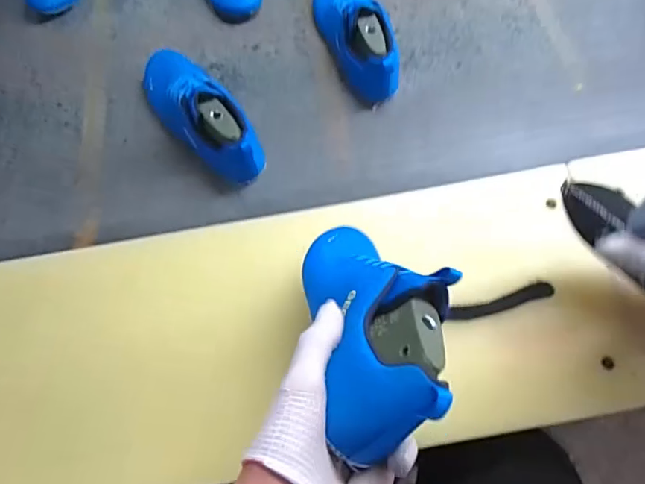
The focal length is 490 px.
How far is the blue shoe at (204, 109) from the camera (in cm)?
67.5
